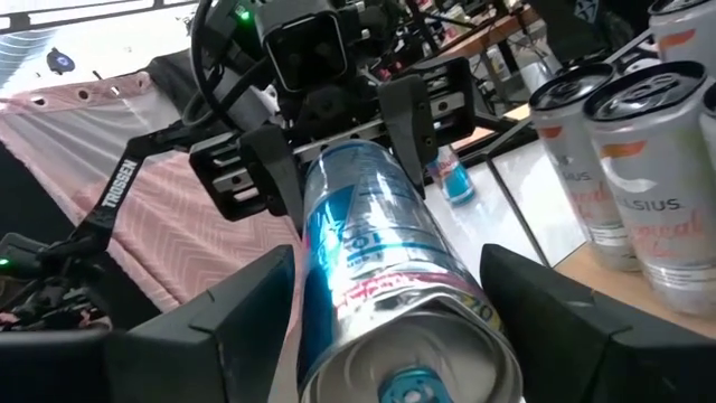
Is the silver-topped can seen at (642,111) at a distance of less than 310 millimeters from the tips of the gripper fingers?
Yes.
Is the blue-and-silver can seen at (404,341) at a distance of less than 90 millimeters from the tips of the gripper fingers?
Yes.
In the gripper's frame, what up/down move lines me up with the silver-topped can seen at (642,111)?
33 millimeters up.
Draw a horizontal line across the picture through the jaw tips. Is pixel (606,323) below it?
Yes.
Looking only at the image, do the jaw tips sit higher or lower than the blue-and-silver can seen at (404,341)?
Higher.
